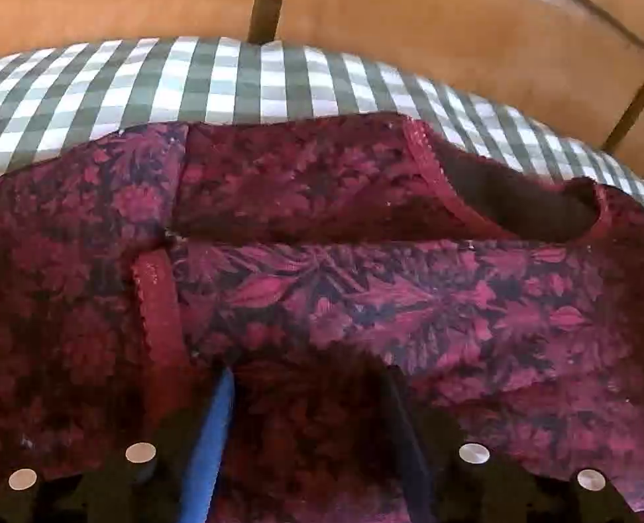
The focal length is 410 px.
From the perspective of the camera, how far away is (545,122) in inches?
12.38

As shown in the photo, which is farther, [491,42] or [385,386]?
[491,42]

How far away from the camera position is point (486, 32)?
0.803 ft

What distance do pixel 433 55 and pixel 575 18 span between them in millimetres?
130

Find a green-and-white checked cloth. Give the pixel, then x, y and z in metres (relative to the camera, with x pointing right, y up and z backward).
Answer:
(107, 100), at (-0.110, 0.085, -0.180)

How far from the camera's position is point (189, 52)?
221 mm

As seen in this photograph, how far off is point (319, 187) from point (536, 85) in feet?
0.805

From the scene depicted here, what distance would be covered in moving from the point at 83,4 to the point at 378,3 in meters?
0.196

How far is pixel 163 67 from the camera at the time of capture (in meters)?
0.205

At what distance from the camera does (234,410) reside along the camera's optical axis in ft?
0.337

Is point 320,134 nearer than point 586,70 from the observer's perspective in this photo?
Yes

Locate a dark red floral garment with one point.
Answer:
[438, 312]

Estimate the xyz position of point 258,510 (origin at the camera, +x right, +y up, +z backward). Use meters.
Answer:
(-0.015, -0.061, -0.086)

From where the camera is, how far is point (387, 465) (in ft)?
0.320

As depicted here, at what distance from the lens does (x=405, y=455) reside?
85 millimetres

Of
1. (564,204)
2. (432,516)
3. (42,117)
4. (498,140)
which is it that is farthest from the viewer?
(498,140)

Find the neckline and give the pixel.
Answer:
(518, 199)

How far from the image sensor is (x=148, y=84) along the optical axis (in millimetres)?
193

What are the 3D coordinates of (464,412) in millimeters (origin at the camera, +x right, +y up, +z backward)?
(45, -47, -117)

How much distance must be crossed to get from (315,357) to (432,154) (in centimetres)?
12.0
